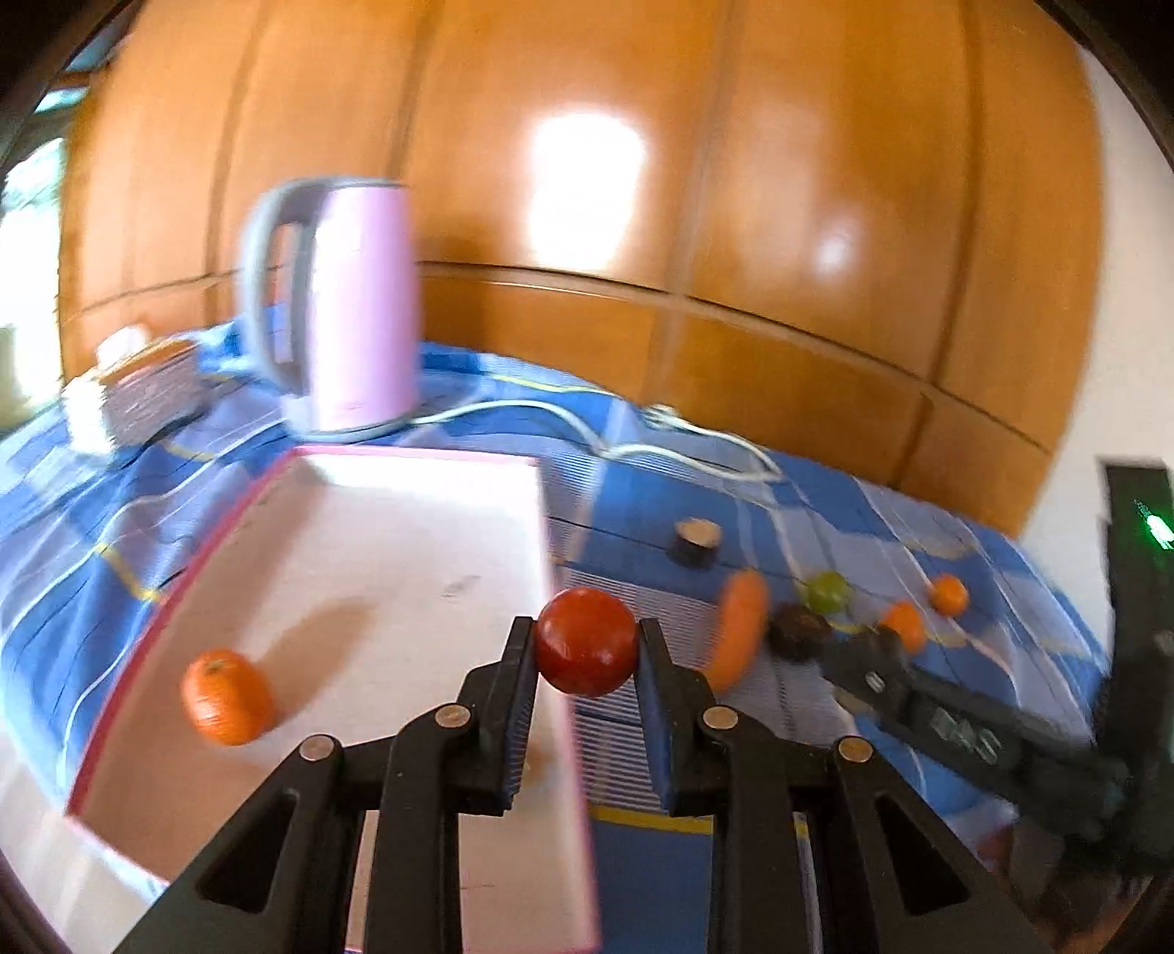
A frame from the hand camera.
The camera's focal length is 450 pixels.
**Question:** Suppose the picture is mirrored top-to-bottom. Is the pink kettle then to the left or right of the carrot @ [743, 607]?
**Answer:** left

**Question:** Sweeping upward from the bottom border of the picture, would the pink kettle be reached after the carrot?
**Answer:** yes

**Question:** From the camera's viewpoint, on which side of the carrot is the pink kettle not located: right or left?
**Answer:** right

**Question:** Is it correct to say that the red tomato @ [585, 634] sits nearer to the camera than the pink kettle?
**Answer:** yes

**Question:** To get the carrot sharp after focusing on the red tomato @ [585, 634], would the focus have to move farther out?
**Answer:** yes

